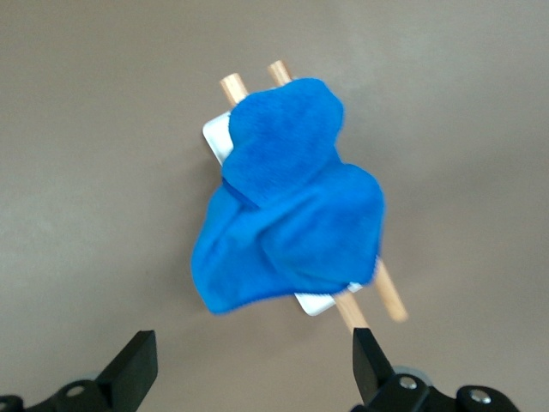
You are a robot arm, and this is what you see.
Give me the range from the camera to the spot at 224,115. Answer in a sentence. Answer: From the lens, the spot at 224,115 is about 13.8 in away.
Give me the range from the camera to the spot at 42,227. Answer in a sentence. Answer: From the lens, the spot at 42,227 is about 13.3 in away.
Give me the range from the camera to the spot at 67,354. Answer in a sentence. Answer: From the lens, the spot at 67,354 is about 13.8 in away.
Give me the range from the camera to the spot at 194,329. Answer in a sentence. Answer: From the lens, the spot at 194,329 is about 14.4 in away.
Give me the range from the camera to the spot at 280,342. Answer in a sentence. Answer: From the lens, the spot at 280,342 is about 15.0 in away.
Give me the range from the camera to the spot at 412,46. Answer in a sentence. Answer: From the lens, the spot at 412,46 is about 14.8 in away.
